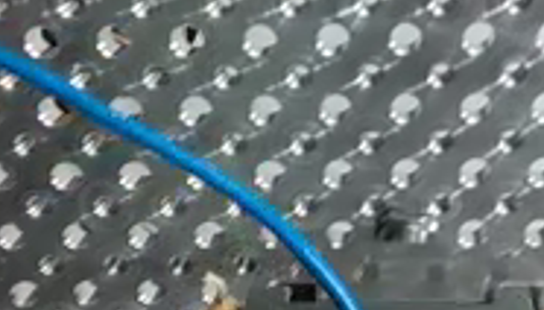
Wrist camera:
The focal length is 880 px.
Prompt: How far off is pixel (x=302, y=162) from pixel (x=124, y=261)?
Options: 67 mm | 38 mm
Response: 67 mm

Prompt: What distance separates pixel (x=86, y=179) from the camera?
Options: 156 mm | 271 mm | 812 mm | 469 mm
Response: 271 mm

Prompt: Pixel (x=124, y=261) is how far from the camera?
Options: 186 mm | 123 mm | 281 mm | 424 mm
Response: 281 mm

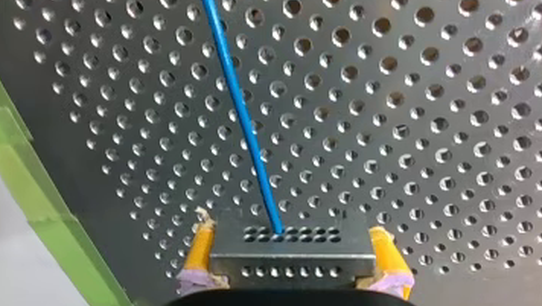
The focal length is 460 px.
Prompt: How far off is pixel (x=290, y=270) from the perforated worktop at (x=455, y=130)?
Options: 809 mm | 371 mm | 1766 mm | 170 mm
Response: 170 mm

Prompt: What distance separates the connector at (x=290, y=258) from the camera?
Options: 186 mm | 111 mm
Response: 111 mm

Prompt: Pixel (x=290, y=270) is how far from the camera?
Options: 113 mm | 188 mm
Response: 113 mm

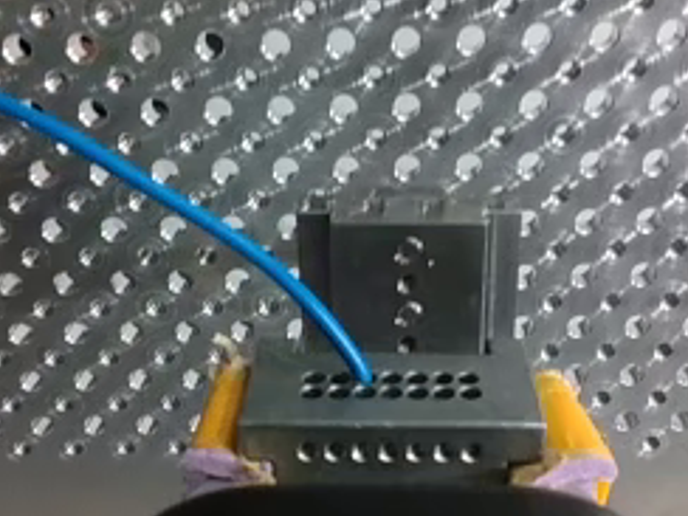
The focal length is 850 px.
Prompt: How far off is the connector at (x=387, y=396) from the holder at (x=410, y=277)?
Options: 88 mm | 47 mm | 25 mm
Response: 25 mm

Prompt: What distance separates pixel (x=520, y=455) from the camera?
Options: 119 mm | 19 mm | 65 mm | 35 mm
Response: 119 mm

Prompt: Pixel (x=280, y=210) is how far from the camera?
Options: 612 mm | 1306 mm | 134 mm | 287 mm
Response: 287 mm

